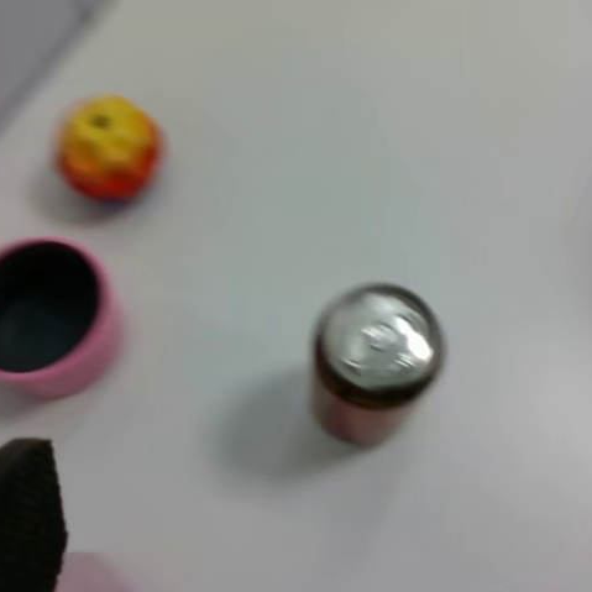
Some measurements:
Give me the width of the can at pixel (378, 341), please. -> 5.9 cm.
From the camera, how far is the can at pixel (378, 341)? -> 34.9 cm.
